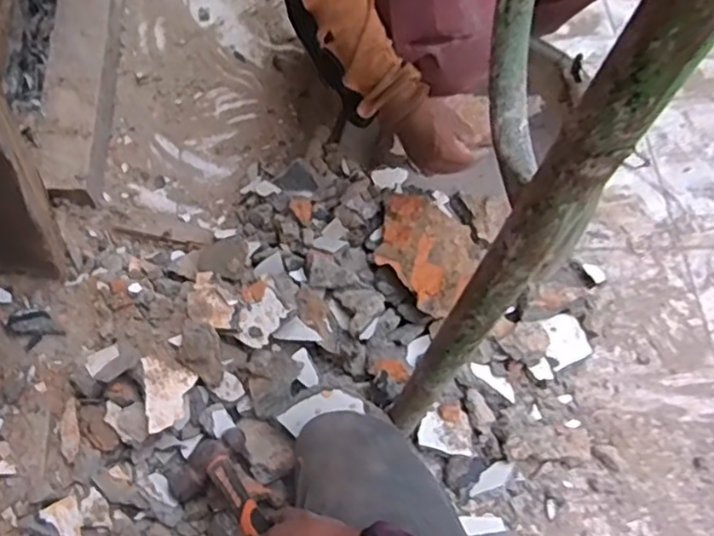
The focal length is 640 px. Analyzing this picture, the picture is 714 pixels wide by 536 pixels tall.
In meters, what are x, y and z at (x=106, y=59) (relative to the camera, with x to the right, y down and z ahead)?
(-0.434, -0.353, 1.100)

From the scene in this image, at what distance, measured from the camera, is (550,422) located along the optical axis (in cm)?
93.0

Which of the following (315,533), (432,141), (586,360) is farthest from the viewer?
(586,360)

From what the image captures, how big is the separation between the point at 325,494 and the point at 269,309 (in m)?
0.288

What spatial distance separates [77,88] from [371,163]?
0.502 meters

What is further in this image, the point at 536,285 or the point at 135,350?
the point at 536,285

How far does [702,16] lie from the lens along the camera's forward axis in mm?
352

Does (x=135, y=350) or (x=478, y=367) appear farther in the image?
(x=478, y=367)

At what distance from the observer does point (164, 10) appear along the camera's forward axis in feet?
4.156

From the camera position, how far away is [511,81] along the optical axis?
554 millimetres

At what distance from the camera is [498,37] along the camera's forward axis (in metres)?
0.556

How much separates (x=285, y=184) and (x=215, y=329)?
296 mm

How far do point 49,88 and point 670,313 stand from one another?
102.8 cm

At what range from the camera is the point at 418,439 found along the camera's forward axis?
0.878 m

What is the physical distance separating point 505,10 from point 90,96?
73.3 cm

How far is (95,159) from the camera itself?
1.001 m

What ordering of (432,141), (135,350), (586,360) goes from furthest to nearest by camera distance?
(586,360) → (432,141) → (135,350)

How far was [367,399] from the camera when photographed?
0.855m

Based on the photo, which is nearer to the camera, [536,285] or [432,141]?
[432,141]

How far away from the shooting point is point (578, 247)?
1.109 meters

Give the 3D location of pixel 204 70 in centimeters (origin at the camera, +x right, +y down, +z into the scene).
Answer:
(-28.7, -35.1, 119.9)

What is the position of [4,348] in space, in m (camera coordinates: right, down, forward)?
(-0.493, 0.110, 0.819)

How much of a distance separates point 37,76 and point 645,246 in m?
1.019
